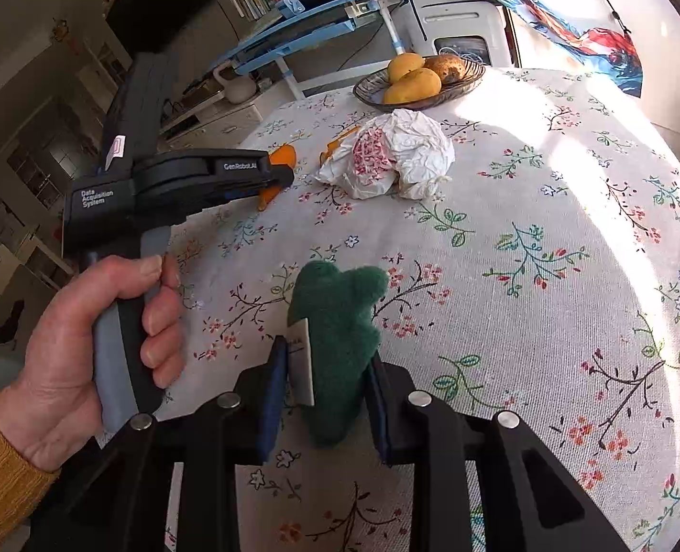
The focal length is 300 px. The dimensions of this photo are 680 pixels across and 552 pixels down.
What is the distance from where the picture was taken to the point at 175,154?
0.359ft

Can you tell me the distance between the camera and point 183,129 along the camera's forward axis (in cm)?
169.0

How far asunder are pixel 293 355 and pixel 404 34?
1.214 metres

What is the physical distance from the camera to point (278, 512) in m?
0.092

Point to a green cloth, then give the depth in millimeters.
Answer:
[339,326], 104 millimeters

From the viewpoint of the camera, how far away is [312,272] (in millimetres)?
118

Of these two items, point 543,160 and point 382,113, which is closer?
point 543,160

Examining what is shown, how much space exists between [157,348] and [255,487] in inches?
3.50

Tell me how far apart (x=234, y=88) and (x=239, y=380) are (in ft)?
5.140

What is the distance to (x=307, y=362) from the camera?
101mm

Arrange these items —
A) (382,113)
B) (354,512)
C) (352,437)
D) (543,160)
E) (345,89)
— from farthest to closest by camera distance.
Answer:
(345,89) > (382,113) > (543,160) > (352,437) > (354,512)

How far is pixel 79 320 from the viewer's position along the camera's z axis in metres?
0.092

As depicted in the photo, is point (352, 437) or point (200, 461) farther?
point (352, 437)

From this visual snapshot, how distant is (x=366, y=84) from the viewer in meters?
0.303

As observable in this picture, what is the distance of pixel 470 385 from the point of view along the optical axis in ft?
0.329

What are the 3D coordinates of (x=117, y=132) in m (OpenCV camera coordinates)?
(-0.105, -0.069, 0.098)

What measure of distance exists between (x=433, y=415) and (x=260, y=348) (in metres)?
0.105

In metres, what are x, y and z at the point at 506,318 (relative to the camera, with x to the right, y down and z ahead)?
(0.071, 0.018, 0.110)
